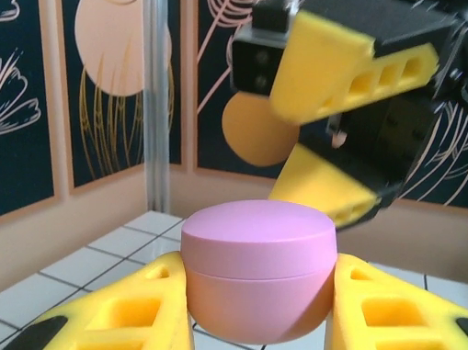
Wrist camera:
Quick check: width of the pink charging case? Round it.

3 centimetres

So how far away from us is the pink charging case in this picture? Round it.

7 centimetres

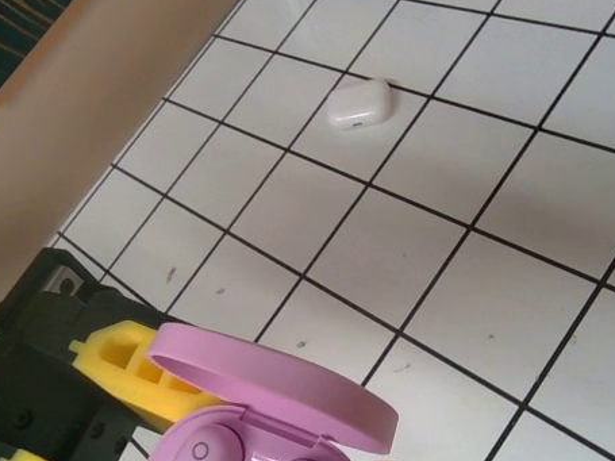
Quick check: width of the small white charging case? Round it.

6 centimetres

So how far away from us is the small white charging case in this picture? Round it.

48 centimetres

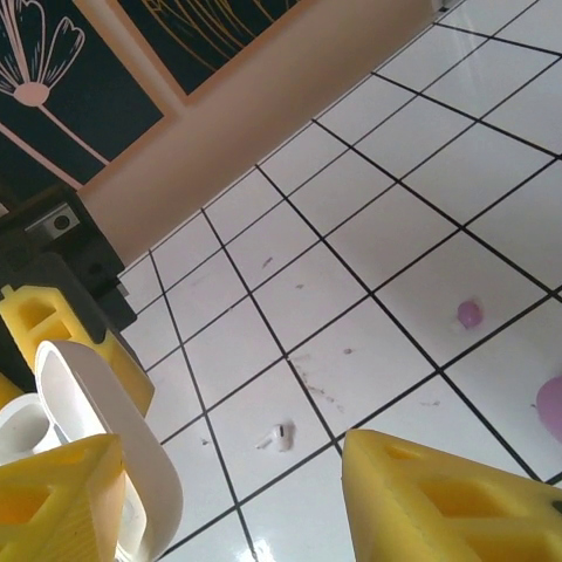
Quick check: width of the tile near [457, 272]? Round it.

9 centimetres

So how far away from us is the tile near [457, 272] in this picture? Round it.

40 centimetres

